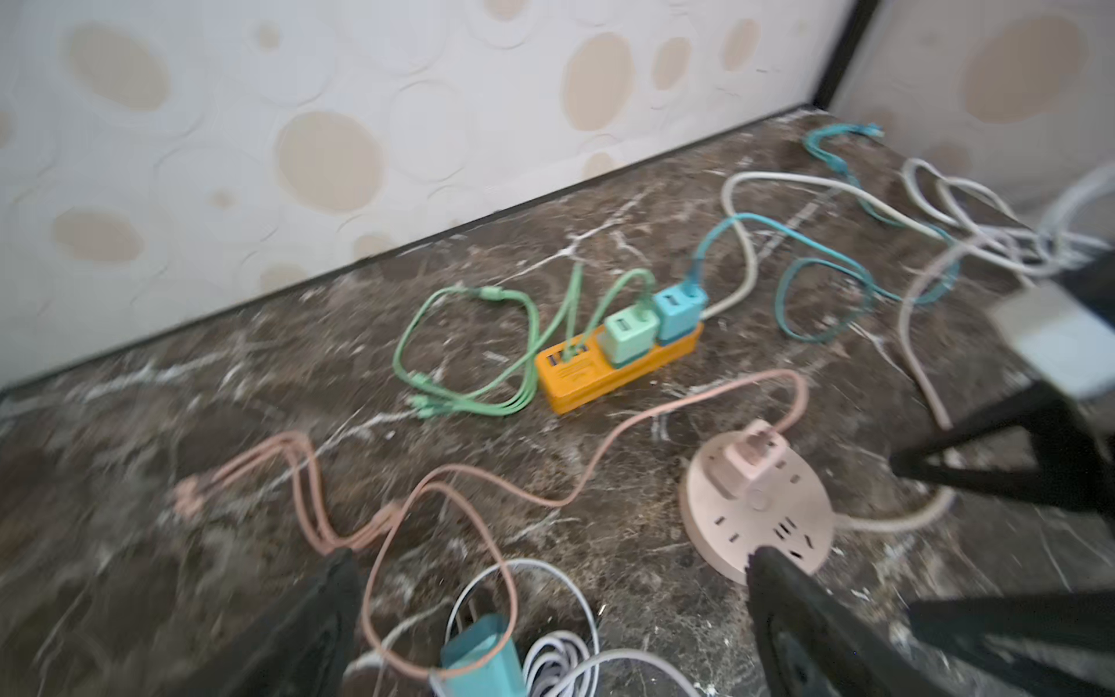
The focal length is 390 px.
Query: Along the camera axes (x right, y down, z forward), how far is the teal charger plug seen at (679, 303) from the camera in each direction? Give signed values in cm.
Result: (10.6, -3.6, 32.3)
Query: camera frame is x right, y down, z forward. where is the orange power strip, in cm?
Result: (2.3, 2.6, 34.2)
